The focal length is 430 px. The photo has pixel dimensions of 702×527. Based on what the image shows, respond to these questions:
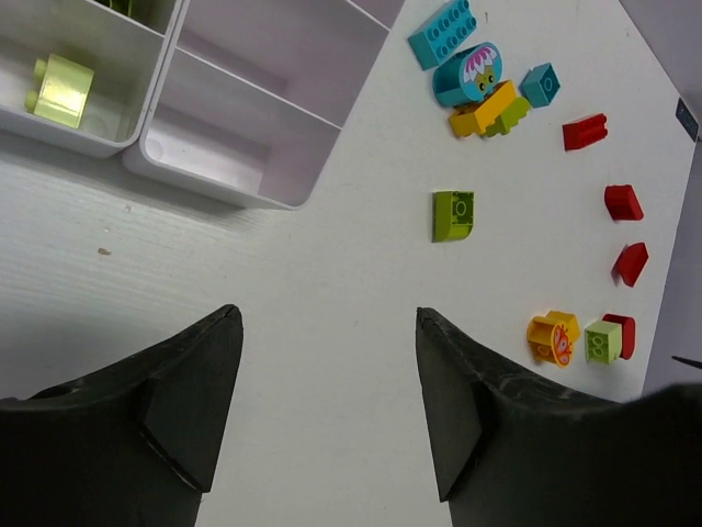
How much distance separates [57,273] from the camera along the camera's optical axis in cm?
24.6

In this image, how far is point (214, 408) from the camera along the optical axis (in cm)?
11.9

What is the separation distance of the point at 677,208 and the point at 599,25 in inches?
15.30

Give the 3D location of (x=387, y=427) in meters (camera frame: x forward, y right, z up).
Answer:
(0.404, 0.042, -0.150)

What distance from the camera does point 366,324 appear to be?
37.8 cm

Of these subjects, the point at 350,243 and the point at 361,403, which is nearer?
the point at 350,243

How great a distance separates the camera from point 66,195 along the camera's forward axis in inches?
9.62

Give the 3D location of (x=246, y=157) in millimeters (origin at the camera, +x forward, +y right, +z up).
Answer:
(298, -67, 76)

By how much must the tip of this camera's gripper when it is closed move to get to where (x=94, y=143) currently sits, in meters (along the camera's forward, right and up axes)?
(0.049, -0.110, 0.075)

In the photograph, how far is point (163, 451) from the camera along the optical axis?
86 mm

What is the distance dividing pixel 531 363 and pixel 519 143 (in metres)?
0.266

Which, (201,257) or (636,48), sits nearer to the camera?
(201,257)

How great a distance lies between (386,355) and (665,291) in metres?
0.683

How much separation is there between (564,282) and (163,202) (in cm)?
49.4

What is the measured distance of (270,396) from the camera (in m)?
0.332

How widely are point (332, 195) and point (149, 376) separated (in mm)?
274

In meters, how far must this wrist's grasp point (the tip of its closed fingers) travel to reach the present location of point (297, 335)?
0.196

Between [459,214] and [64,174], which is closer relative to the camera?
[64,174]

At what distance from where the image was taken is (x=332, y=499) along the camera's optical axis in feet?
1.235

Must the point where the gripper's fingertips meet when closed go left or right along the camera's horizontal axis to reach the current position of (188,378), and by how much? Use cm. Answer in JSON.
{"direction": "left", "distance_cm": 3.0}

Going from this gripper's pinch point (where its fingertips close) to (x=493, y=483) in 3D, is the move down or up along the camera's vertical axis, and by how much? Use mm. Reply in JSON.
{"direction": "down", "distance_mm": 20}

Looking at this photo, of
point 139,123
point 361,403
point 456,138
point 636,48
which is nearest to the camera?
point 139,123

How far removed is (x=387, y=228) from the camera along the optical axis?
380 mm

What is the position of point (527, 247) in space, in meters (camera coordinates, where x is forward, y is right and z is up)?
(0.501, 0.215, 0.023)

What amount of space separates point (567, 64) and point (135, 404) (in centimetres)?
59.6

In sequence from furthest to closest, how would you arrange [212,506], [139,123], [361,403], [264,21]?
[361,403] → [212,506] → [264,21] → [139,123]

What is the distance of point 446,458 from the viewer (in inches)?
4.08
